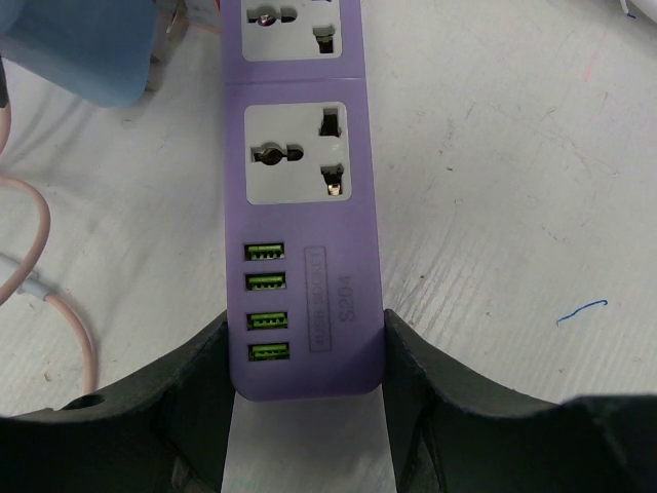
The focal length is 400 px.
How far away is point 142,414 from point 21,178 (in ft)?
0.447

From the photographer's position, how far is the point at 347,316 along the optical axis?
0.124 m

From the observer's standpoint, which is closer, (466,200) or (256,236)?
(256,236)

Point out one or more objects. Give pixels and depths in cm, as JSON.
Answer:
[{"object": "purple plastic power strip", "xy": [304, 206], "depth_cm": 12.6}]

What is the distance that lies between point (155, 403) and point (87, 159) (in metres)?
0.123

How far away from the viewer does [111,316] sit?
14.9 cm

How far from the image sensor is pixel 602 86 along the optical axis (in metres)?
0.173

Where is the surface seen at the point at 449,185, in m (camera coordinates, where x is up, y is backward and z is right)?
(0.026, -0.163, 0.046)

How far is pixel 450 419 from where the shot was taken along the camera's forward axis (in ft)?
0.212

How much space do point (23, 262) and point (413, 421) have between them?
150mm

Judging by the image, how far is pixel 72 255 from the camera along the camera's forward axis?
0.151 metres

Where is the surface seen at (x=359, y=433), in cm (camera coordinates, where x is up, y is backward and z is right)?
(-6.9, -14.9, 0.9)

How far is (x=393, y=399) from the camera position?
11.8cm

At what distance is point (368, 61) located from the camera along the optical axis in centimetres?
16.7

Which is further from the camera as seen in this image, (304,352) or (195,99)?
(195,99)

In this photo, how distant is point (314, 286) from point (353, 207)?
0.090 ft

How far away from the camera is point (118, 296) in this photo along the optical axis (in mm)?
150

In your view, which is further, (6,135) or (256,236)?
(6,135)
